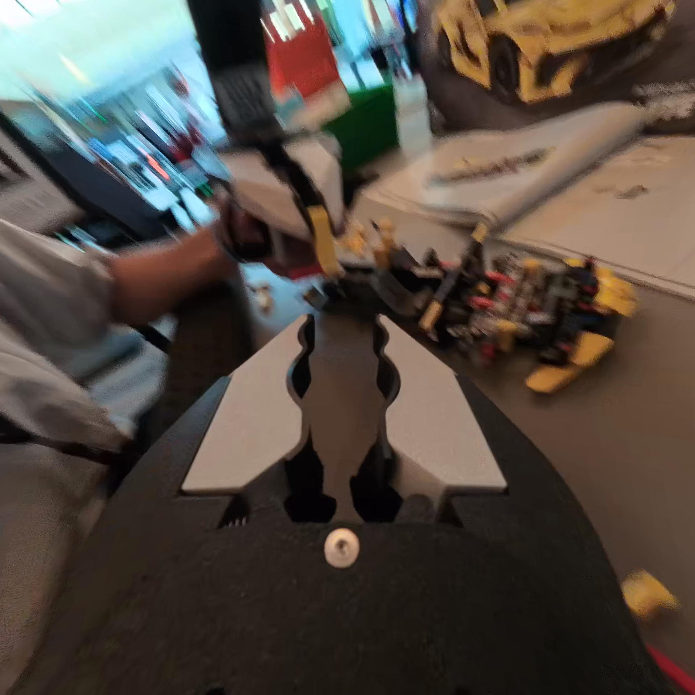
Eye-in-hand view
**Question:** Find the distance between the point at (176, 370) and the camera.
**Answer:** approx. 292 mm

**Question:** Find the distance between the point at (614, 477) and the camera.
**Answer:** approx. 138 mm

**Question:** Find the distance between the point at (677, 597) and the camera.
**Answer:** approx. 110 mm

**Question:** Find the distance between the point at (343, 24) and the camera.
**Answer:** approx. 4317 mm

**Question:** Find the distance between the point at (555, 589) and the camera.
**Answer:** approx. 48 mm

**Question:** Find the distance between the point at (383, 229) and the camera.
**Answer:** approx. 367 mm

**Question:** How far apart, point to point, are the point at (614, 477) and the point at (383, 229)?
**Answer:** approx. 321 mm

